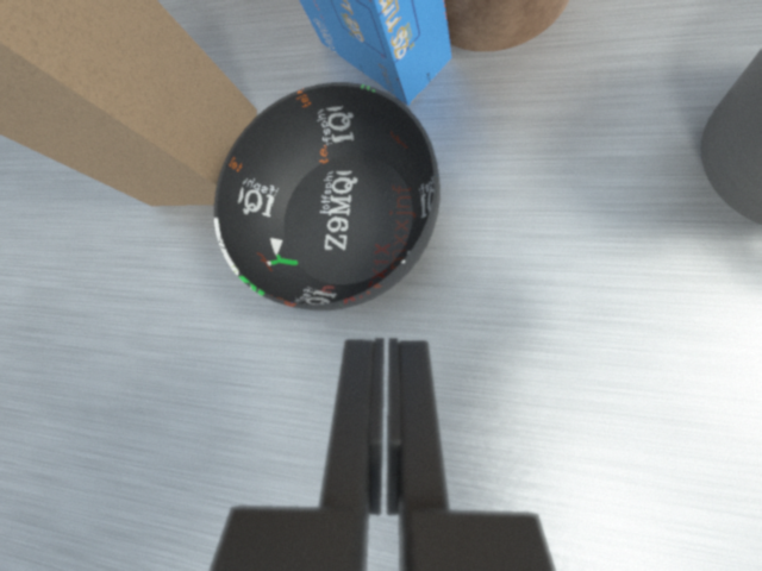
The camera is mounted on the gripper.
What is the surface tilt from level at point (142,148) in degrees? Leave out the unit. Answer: 90
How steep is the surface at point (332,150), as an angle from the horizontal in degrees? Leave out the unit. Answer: 43
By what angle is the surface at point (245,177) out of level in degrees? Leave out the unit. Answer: 77
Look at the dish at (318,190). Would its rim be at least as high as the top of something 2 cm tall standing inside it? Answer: yep
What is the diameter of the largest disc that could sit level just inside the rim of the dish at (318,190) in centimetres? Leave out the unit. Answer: 11
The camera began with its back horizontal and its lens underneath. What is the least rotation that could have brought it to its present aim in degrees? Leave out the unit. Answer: 18
